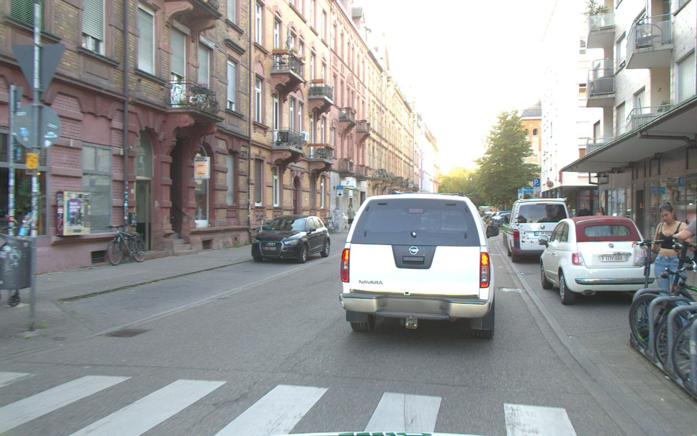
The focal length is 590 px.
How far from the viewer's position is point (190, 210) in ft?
67.3

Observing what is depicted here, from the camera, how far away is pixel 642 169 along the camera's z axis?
2372cm

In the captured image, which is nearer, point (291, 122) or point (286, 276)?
point (286, 276)

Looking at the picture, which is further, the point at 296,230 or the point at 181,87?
the point at 181,87

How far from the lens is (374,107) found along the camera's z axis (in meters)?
57.3

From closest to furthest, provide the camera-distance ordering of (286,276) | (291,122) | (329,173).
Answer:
(286,276)
(291,122)
(329,173)

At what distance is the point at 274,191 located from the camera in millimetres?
29801

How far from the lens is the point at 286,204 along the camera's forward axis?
102 feet

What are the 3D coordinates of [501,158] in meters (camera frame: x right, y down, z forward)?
(16.34, -5.95, 65.26)

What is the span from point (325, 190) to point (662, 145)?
76.7 ft

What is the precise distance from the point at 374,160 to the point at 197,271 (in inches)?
1720

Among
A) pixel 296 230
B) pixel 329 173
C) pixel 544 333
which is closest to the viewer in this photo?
pixel 544 333

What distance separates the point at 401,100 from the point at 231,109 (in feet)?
186

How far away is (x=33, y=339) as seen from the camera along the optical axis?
7.46m

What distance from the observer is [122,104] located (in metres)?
16.7

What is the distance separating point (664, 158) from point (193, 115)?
1646 cm

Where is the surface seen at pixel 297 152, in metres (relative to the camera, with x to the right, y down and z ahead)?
(-2.94, -3.05, 30.45)

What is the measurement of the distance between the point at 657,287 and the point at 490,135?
62.5 meters

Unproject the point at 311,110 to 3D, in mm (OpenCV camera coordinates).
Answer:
(-2590, -5932, 35297)

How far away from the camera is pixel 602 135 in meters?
29.0

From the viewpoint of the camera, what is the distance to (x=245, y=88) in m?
25.6

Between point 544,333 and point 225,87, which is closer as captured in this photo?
point 544,333

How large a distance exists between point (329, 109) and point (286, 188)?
25.6 ft
